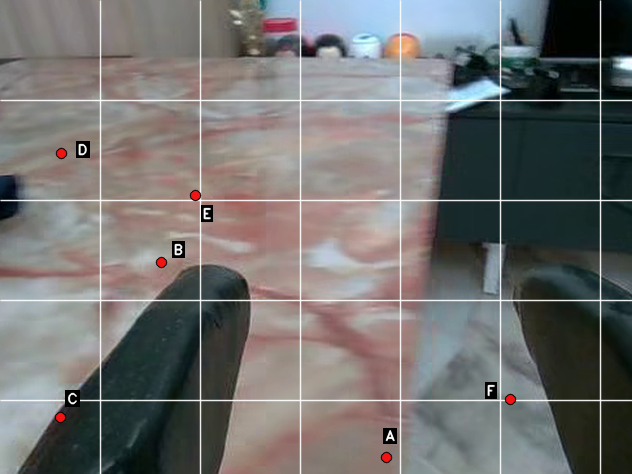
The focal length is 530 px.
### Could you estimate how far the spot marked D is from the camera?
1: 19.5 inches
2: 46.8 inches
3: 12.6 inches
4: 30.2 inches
1

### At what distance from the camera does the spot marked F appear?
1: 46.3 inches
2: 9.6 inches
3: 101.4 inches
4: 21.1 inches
1

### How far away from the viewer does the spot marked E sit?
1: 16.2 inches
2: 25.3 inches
1

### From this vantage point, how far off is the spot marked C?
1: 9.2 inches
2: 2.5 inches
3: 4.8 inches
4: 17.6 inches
2

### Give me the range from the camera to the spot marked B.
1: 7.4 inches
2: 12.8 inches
2

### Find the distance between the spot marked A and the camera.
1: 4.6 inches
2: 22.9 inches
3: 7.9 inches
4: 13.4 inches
3

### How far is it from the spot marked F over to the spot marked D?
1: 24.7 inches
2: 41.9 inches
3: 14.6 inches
2

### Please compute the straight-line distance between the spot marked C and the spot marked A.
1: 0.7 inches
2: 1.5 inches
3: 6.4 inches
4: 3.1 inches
3

